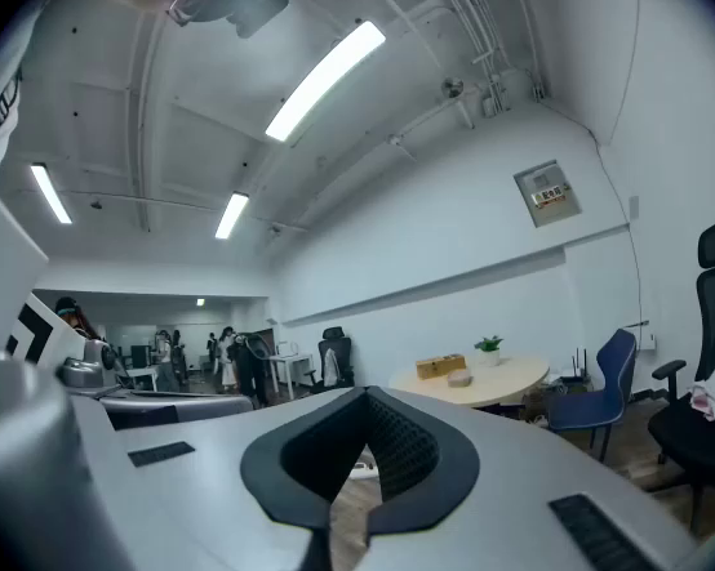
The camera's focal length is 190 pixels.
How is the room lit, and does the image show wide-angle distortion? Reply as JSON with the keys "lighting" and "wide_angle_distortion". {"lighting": "bright ceiling light panels", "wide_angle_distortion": true}
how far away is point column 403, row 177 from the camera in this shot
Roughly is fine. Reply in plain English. Relative to the camera, point column 403, row 177 sits at a depth of 2.2 m.
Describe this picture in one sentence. A wide-angle view of a white-walled room with chairs, a rounded table holding a plant and a box, people in the background, and grey and black equipment close to the camera.
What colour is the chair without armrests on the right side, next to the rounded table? It is blue.
